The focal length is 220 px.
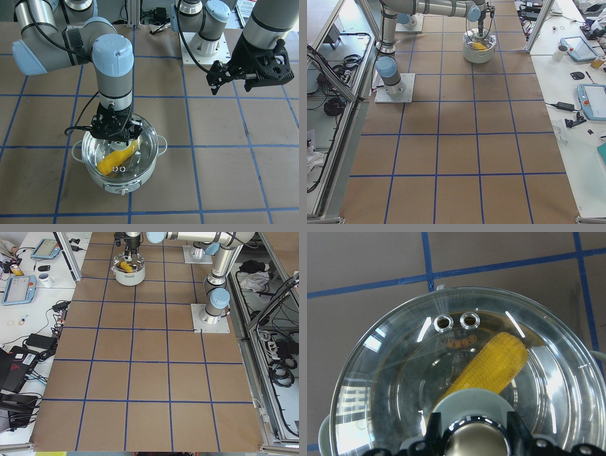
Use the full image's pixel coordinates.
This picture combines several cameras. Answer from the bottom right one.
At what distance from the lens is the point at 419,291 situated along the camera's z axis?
1.126 ft

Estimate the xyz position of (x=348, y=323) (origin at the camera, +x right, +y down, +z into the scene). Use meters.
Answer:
(-0.176, -0.031, 0.341)

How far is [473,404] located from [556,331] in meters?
0.115

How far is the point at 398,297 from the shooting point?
1.125ft

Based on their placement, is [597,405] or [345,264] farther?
[345,264]

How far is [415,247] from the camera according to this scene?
0.347m

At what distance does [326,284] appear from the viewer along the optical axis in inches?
13.59

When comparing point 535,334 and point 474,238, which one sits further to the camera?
point 474,238

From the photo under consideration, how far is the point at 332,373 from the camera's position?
0.337 meters

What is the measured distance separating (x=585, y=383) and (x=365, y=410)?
0.722 ft

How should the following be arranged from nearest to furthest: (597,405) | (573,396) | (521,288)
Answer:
(597,405)
(573,396)
(521,288)

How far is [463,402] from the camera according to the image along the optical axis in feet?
0.519

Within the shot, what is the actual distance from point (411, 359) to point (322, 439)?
12.0 centimetres

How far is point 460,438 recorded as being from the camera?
135mm

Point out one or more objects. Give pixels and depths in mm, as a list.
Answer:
- lid (391, 372): 246 mm

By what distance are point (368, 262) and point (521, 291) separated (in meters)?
0.249

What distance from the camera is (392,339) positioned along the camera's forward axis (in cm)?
22.6

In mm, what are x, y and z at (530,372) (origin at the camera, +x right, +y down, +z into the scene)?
(86, 35, 262)
